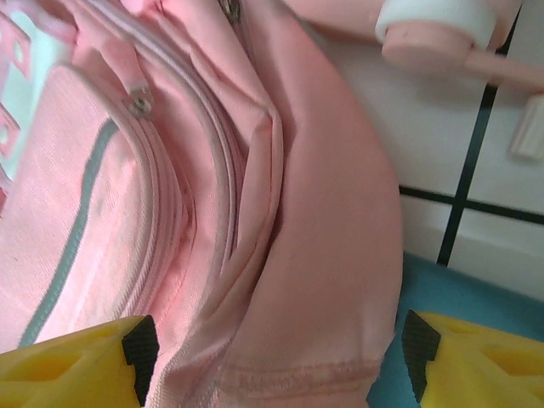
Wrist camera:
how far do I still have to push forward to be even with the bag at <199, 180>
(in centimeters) 5.2
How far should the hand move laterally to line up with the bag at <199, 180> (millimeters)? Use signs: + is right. -30
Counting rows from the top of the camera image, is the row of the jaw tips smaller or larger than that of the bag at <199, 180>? larger
